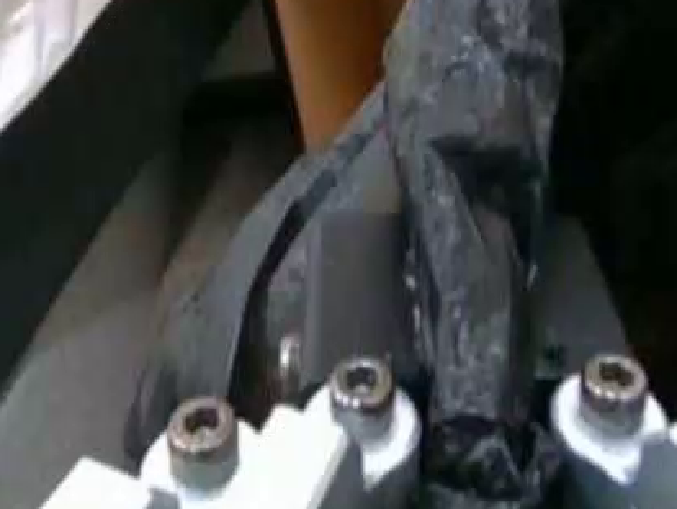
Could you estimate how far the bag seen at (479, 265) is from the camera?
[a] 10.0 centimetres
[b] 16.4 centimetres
[a] 10.0 centimetres
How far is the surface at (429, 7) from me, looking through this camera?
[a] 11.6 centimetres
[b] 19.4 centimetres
[a] 11.6 centimetres
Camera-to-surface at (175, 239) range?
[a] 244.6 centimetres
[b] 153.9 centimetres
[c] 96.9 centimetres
[c] 96.9 centimetres
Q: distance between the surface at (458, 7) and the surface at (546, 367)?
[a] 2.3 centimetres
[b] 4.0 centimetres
[b] 4.0 centimetres
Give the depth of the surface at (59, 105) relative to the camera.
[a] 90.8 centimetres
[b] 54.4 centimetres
[b] 54.4 centimetres
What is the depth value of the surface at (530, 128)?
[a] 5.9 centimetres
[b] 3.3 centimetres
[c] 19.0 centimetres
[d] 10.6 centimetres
[d] 10.6 centimetres
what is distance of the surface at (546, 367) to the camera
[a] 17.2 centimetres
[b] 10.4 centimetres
[b] 10.4 centimetres
